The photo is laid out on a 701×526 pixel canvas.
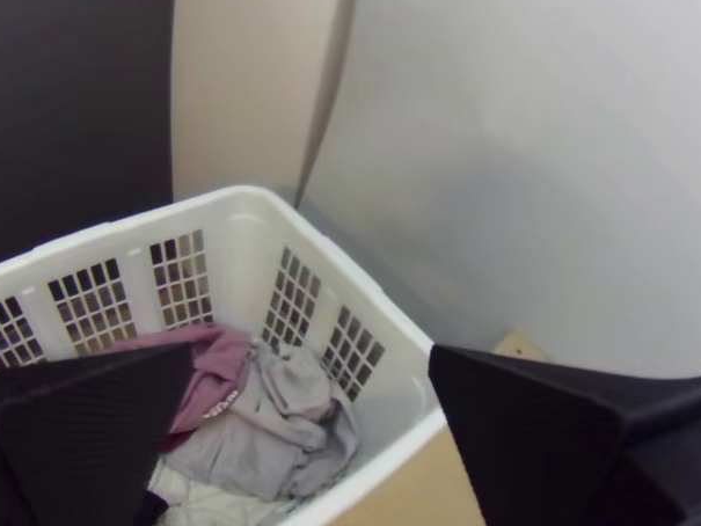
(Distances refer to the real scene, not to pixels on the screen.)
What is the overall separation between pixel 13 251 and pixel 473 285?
117.4cm

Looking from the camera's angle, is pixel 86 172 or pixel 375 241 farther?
pixel 86 172

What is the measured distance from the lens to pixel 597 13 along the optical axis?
25.8 centimetres

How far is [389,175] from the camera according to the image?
0.515m

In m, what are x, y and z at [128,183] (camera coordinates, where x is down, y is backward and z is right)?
(-0.227, -1.002, -0.632)

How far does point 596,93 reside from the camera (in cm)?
29.7

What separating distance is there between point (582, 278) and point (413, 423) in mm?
238

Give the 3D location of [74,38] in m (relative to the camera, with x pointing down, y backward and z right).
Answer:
(-0.515, -0.642, -0.614)

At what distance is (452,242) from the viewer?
1.592ft

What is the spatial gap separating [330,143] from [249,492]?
49.4 centimetres

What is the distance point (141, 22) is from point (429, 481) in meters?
1.037

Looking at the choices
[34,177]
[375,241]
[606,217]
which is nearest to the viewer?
[606,217]

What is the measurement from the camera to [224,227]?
1.776 ft

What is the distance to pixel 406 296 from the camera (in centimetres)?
57.2

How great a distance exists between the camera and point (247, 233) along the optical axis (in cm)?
55.2

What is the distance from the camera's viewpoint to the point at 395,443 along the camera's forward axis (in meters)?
0.316

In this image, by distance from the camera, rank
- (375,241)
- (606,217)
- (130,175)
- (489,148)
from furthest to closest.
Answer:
(130,175) > (375,241) > (489,148) > (606,217)

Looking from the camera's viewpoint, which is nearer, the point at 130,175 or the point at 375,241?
the point at 375,241

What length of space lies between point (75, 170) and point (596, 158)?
110.8 cm

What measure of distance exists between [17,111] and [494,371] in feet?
3.452

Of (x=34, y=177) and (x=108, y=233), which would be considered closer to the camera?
(x=108, y=233)

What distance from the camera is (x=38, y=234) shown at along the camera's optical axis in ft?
2.892

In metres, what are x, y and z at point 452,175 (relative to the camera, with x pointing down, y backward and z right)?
(-0.101, -0.449, 0.120)
